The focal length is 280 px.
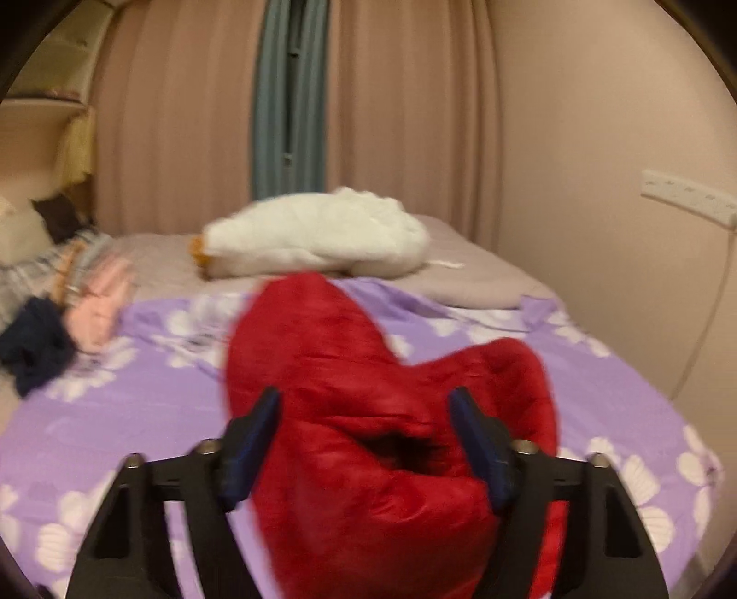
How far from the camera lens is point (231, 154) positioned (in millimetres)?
1031

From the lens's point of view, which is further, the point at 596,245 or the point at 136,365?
the point at 596,245

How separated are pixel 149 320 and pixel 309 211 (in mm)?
460

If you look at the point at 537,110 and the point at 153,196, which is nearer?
the point at 537,110

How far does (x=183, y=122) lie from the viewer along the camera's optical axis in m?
0.897

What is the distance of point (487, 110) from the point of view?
1026 millimetres

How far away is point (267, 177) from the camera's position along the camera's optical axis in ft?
3.630

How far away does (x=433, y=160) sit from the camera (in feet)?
3.730

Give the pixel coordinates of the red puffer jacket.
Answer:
(378,415)

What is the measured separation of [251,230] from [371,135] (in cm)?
80.3

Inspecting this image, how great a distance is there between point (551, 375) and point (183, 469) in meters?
0.470

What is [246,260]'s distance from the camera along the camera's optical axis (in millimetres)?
594

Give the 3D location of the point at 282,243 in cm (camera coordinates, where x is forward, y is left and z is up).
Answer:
(59.4, 19.0, 16.1)

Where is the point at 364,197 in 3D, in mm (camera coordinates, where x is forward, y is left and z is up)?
(616, 10, 273)

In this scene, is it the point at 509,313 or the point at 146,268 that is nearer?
the point at 509,313

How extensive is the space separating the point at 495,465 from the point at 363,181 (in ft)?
4.164

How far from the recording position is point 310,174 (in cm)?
113.3

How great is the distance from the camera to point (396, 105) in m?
1.002
